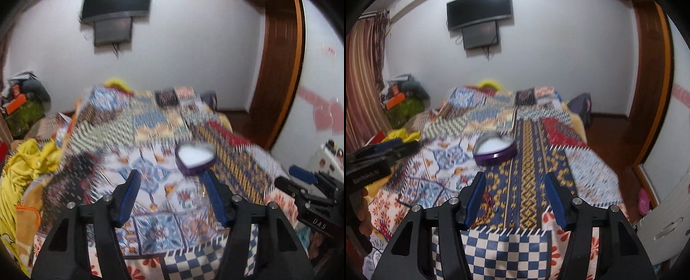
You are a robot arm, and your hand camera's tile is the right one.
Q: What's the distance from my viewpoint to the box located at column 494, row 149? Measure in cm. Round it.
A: It's roughly 30 centimeters from the lens.
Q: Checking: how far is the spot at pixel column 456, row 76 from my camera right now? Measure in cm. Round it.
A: 139 centimeters.
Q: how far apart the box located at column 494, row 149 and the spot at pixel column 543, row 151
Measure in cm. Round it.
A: Approximately 11 centimeters.
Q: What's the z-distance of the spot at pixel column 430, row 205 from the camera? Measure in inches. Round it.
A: The spot at pixel column 430, row 205 sits about 7 inches away.
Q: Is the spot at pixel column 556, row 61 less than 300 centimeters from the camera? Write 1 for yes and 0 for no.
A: 1
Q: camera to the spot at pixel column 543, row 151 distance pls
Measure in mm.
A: Approximately 301 millimeters.
